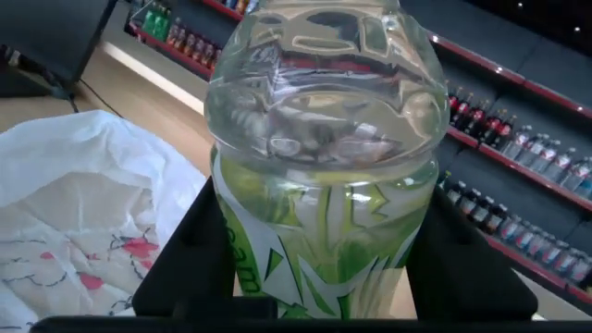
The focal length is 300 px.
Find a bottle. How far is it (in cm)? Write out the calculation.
Position in the image: (556, 169)
Edges: (548, 178), (573, 148)
Apparent span = √((573 − 548)² + (178 − 148)²) = 39 px
True span ≈ 20.6 cm
Distance = focal length × true span ÷ apparent span = 300 × 20.6 ÷ 39 = 158.5 cm
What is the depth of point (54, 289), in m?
0.297
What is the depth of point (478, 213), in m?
1.721
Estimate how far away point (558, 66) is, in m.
1.676
